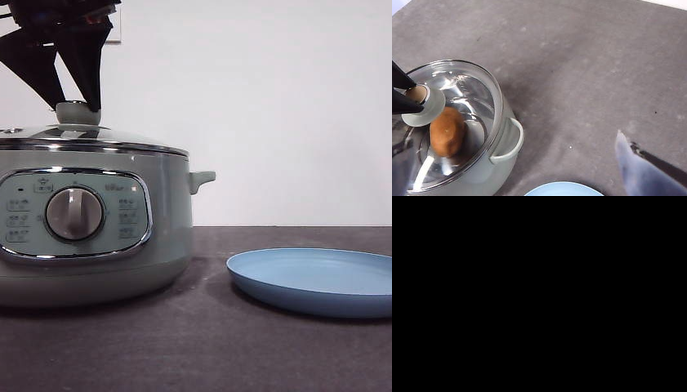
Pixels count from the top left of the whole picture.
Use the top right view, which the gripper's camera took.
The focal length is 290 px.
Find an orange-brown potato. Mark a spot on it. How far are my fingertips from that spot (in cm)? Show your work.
Where the fingertips would meet: at (517, 146), depth ≈ 13.4 cm
Orange-brown potato: at (447, 131), depth ≈ 47.9 cm
Forward = object depth - fingertip depth = 47.9 - 13.4 = 34.5 cm
Right of the fingertips ≈ -11.6 cm
Down from the fingertips ≈ 4.3 cm
Straight-line distance = sqrt(forward^2 + right^2 + down^2) = sqrt(34.5^2 + (-11.6)^2 + 4.3^2) = 36.7 cm
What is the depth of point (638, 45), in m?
0.624
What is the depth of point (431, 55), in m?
0.750
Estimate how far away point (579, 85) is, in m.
0.599
